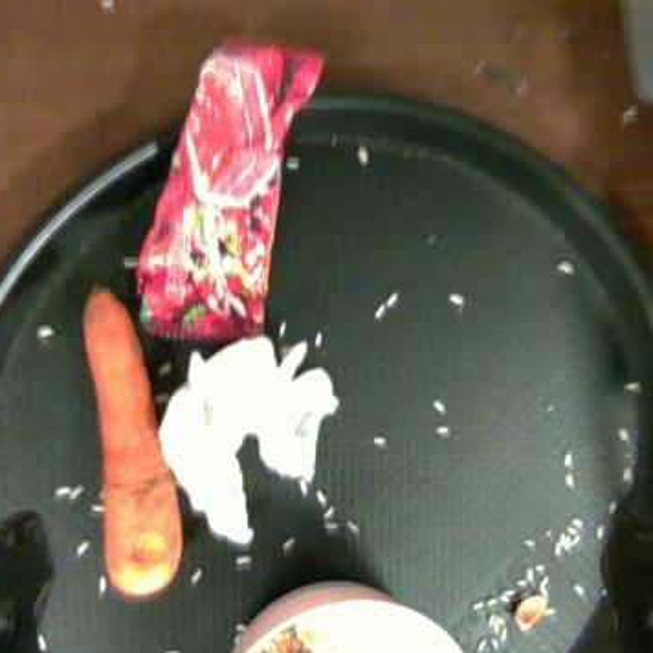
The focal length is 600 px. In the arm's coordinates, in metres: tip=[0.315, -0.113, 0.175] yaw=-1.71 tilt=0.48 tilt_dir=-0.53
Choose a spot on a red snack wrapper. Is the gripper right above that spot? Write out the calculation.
Red snack wrapper: pixel (232, 193)
Where the gripper would land: (253, 405)
Error right in the image ≈ -0.009 m
Error up in the image ≈ 0.093 m
Image right, in the arm's axes = (cos(yaw), sin(yaw)) = (cos(-1.71), sin(-1.71)) = (-0.139, -0.990)
Image up, in the arm's axes = (-sin(yaw), cos(yaw)) = (0.990, -0.139)
Move = error right × image right + error up × image up = -0.009 × (-0.139, -0.990) + 0.093 × (0.990, -0.139) = (0.093, -0.004) m
Goal = tip + move = (0.315, -0.113) + (0.093, -0.004) = (0.408, -0.117) m
Distance to move = √(0.093² + (-0.004)²) = 0.093 m
Lined up (within 0.02 m)? 0.093 ≥ 0.02, so no
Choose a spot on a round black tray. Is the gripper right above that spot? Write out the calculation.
Round black tray: pixel (479, 276)
Where the gripper would land: (253, 405)
Error right in the image ≈ 0.116 m
Error up in the image ≈ 0.061 m
Image right, in the arm's axes = (cos(yaw), sin(yaw)) = (cos(-1.71), sin(-1.71)) = (-0.139, -0.990)
Image up, in the arm's axes = (-sin(yaw), cos(yaw)) = (0.990, -0.139)
Move = error right × image right + error up × image up = 0.116 × (-0.139, -0.990) + 0.061 × (0.990, -0.139) = (0.044, -0.123) m
Goal = tip + move = (0.315, -0.113) + (0.044, -0.123) = (0.359, -0.236) m
Distance to move = √(0.044² + (-0.123)²) = 0.131 m
Lined up (within 0.02 m)? 0.131 ≥ 0.02, so no
